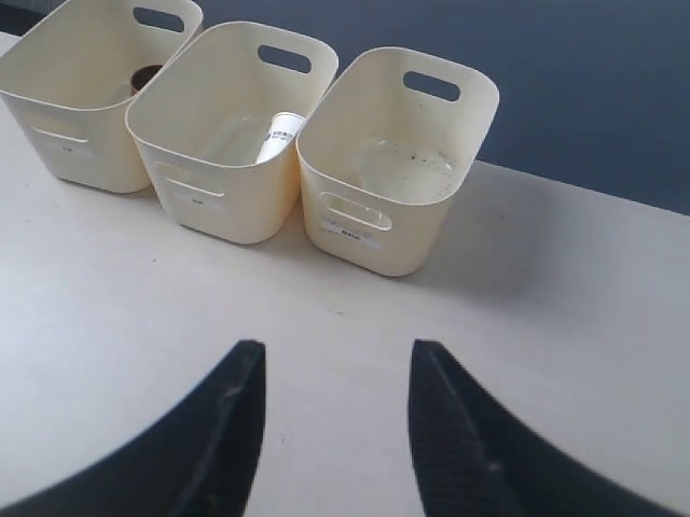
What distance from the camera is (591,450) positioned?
1.650 feet

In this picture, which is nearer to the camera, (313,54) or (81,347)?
(81,347)

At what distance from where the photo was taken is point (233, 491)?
8.9 centimetres

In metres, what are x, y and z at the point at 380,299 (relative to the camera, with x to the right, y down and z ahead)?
(0.041, 0.072, 0.597)

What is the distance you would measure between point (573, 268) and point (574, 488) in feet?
2.04

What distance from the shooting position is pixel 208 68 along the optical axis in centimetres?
67.7

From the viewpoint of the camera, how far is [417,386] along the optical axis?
110 millimetres

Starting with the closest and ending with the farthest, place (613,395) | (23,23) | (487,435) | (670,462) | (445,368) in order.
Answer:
(487,435) < (445,368) < (670,462) < (613,395) < (23,23)

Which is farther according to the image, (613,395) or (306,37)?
(306,37)

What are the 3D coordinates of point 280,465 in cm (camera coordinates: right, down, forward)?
(-5.6, 20.7, 48.1)

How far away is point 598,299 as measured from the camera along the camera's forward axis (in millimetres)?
611

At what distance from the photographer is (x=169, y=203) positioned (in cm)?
61.0

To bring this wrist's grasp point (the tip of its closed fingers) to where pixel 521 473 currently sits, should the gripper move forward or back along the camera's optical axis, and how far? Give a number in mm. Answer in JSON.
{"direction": "back", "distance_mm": 51}

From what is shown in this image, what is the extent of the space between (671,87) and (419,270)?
576mm

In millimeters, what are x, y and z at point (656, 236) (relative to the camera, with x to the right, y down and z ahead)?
(393, 1, 675)

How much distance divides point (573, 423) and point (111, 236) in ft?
1.78

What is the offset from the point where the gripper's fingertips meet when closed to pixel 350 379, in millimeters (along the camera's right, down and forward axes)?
(8, 113, 416)

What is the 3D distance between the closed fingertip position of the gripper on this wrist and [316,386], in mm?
427

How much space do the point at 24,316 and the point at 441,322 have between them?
443mm

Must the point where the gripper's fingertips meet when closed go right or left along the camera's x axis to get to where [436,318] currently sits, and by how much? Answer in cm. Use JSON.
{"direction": "right", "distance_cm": 10.2}

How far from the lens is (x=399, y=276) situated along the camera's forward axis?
0.62 meters

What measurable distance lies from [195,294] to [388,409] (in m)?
0.24

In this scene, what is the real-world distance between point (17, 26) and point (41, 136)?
847 millimetres

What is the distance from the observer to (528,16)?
0.87 meters

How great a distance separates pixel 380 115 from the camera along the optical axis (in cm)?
72.2

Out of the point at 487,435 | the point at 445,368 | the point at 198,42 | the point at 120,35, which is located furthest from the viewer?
the point at 120,35
